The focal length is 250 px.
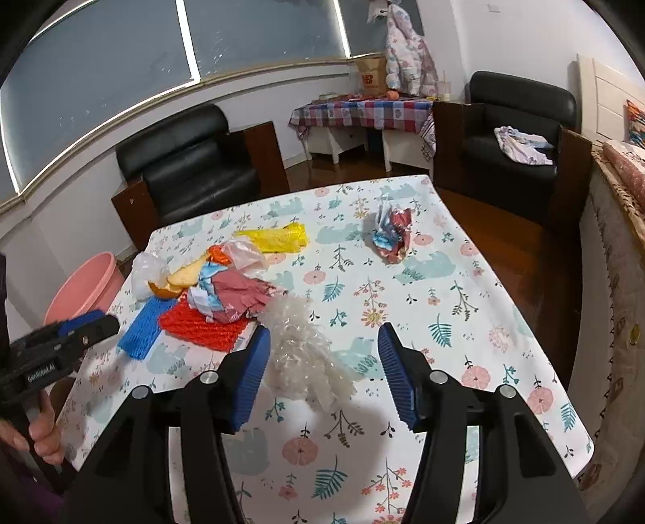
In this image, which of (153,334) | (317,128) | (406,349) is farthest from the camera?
(317,128)

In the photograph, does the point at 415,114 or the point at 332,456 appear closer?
the point at 332,456

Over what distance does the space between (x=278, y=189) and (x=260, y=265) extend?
1.173 metres

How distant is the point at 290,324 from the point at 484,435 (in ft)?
0.444

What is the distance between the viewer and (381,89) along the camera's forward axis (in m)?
1.500

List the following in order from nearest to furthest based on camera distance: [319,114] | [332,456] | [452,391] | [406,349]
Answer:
[452,391]
[406,349]
[332,456]
[319,114]

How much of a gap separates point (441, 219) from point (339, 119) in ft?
5.630

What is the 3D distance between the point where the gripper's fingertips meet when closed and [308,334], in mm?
29

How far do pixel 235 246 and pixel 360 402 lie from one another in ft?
0.639

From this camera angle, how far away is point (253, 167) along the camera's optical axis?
1.186m

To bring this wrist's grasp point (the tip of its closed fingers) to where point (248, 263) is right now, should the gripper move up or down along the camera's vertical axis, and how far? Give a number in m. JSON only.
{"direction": "up", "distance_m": 0.039}

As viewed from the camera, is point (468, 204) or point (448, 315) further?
point (468, 204)

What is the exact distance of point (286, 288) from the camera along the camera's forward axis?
0.251 m

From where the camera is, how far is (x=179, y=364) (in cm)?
19.5

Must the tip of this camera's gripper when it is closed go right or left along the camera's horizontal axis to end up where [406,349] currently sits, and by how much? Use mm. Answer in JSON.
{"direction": "right", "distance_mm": 32}

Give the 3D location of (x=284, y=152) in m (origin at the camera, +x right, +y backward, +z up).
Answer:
(-0.355, -2.077, 1.026)

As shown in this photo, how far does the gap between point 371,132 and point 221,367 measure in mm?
2385

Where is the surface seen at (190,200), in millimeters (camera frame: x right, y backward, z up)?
(-641, -1046, 313)

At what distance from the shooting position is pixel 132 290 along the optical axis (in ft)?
0.851

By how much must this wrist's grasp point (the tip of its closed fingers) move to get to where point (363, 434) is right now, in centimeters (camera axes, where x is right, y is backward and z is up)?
(2.4, -0.2, -7.1)

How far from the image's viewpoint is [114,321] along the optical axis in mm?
150

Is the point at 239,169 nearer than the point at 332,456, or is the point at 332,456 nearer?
the point at 332,456

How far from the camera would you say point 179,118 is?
1.249m

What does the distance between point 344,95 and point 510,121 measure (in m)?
1.496

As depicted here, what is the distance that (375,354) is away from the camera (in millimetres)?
176

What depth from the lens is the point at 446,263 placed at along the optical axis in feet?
0.761

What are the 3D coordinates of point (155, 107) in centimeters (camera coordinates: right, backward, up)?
(-115.6, -114.4, 108.4)
